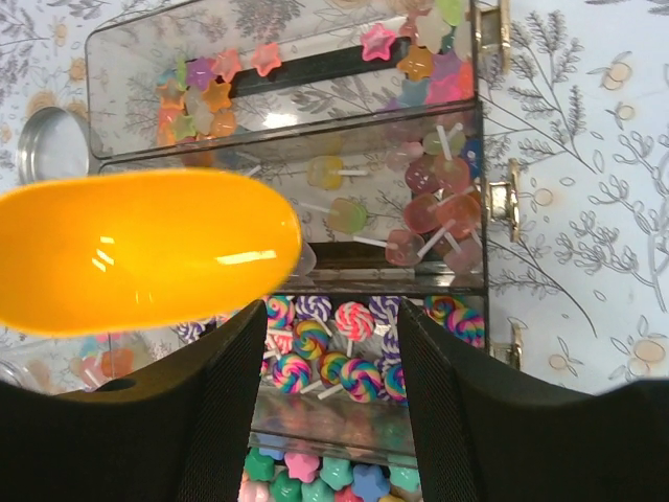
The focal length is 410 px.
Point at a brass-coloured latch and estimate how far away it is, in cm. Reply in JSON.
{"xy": [493, 20], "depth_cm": 18.9}
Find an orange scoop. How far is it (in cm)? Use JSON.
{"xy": [157, 248], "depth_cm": 16.0}
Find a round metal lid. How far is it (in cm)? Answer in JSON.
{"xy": [52, 152], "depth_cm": 35.1}
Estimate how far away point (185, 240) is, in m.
0.158
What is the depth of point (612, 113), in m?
0.206
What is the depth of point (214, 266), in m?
0.157
